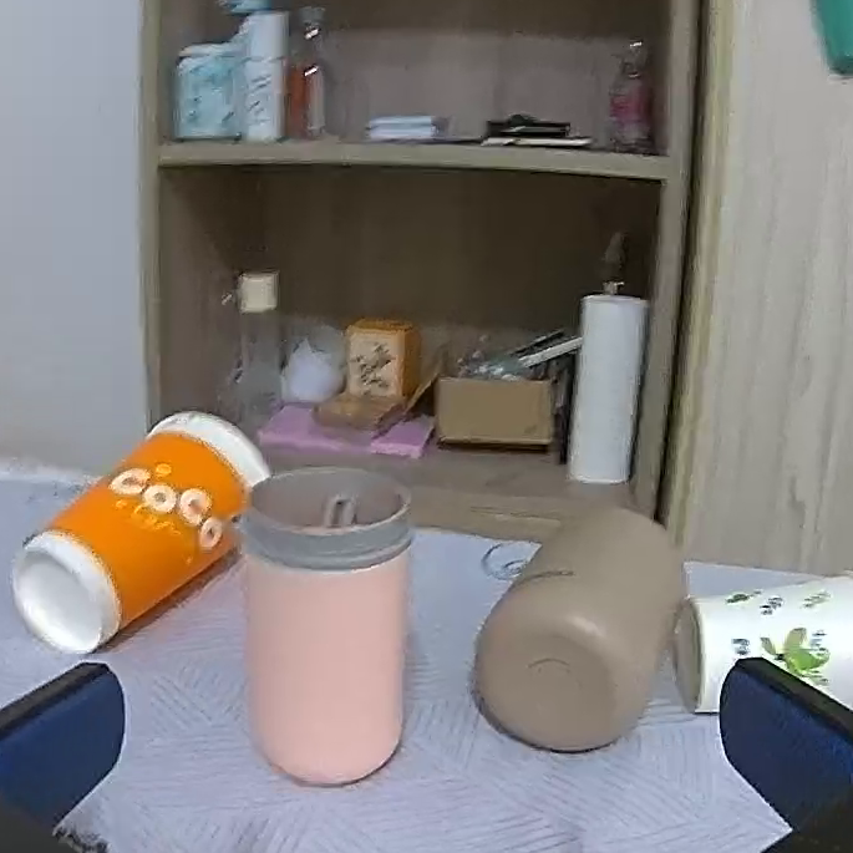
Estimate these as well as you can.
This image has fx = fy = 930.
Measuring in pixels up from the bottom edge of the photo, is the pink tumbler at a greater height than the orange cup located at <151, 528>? no
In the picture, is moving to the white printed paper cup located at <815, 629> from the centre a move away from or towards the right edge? towards
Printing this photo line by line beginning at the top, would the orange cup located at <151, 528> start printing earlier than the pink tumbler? yes
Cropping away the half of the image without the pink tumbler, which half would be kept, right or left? left
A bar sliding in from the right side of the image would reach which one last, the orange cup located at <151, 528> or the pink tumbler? the orange cup
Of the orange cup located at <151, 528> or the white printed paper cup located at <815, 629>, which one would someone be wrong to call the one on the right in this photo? the orange cup
